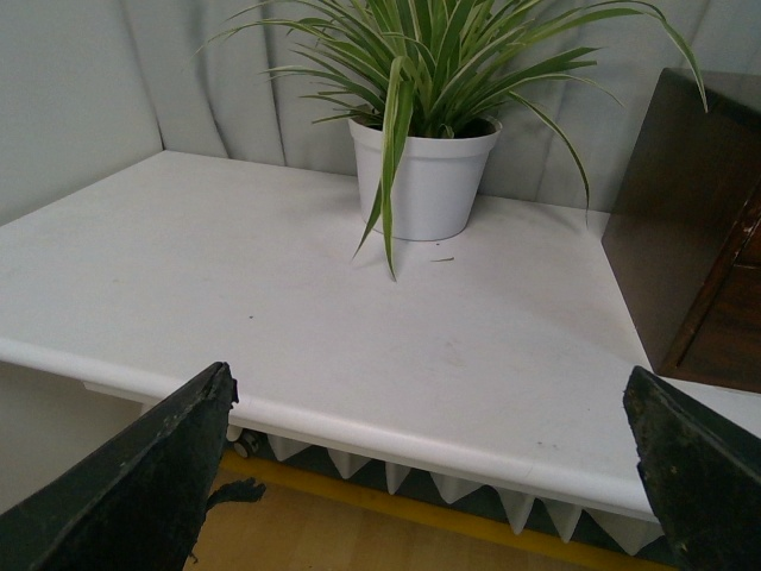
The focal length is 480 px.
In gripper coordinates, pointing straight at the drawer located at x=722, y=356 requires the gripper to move down.
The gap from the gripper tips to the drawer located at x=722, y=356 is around 0.376 metres.
